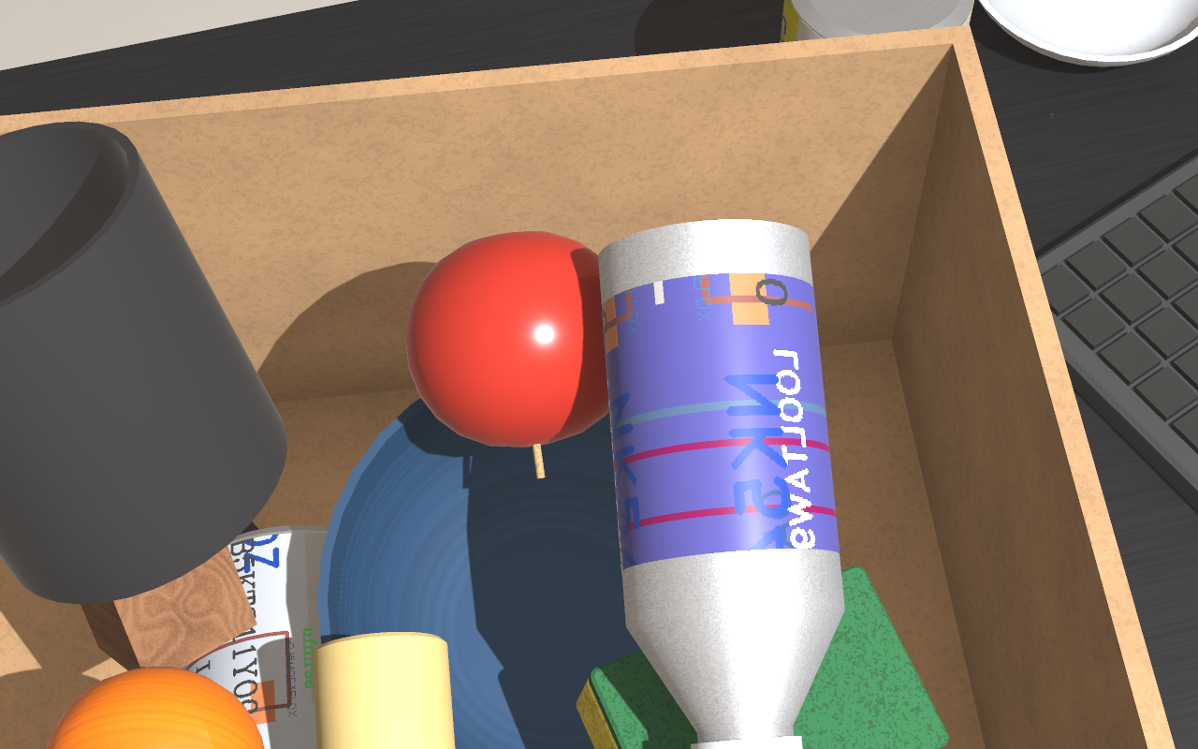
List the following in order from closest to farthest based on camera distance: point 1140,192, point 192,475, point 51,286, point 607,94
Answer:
point 51,286 < point 192,475 < point 607,94 < point 1140,192

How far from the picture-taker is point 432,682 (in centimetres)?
55.8

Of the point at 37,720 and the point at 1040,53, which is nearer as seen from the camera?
the point at 37,720

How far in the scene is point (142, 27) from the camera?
6.169 feet

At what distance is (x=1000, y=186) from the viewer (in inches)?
23.14

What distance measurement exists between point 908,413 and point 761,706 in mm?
237

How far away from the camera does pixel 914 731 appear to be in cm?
58.0

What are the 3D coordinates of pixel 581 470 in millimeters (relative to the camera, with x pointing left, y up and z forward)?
(6, -32, 664)

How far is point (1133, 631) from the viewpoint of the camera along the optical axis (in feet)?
1.677

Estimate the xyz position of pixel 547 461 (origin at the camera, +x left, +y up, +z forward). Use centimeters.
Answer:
(1.7, -2.9, 66.1)

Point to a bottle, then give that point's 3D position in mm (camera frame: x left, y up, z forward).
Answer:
(723, 471), at (-33, -25, 526)

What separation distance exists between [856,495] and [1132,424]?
10.4cm

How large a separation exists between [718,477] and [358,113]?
174 millimetres

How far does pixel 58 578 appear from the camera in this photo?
22.09 inches

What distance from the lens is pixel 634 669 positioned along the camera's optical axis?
575mm

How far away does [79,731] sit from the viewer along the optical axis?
1.792ft

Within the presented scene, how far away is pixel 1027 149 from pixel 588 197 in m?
0.234

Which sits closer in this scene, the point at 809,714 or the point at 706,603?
the point at 706,603
